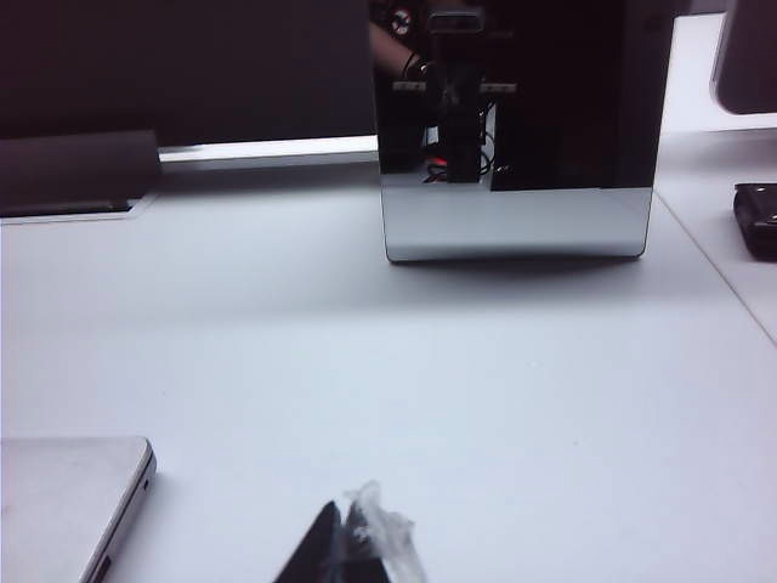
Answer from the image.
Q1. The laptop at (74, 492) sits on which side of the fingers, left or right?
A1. Left

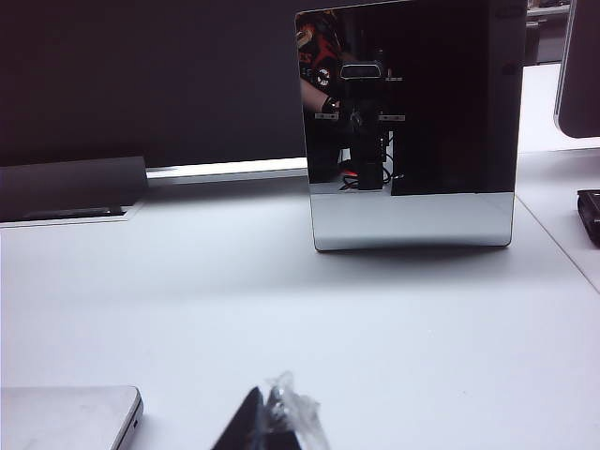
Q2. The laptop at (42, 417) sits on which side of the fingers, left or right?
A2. Left

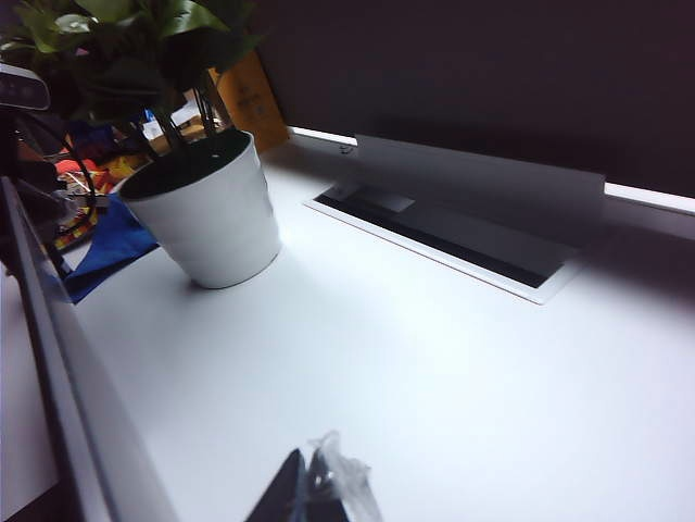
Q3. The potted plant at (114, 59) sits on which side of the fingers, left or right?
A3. Left

